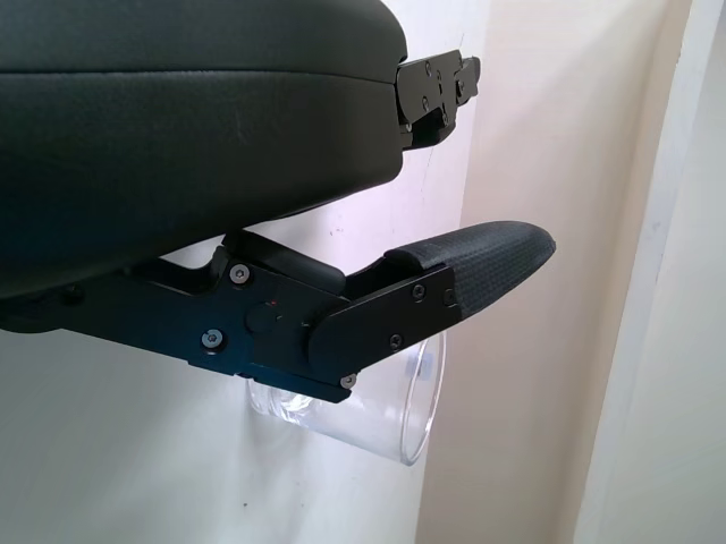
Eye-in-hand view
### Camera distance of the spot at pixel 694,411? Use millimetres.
556 mm

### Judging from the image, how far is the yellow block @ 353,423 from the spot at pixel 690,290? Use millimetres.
not in view

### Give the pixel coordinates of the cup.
399,410

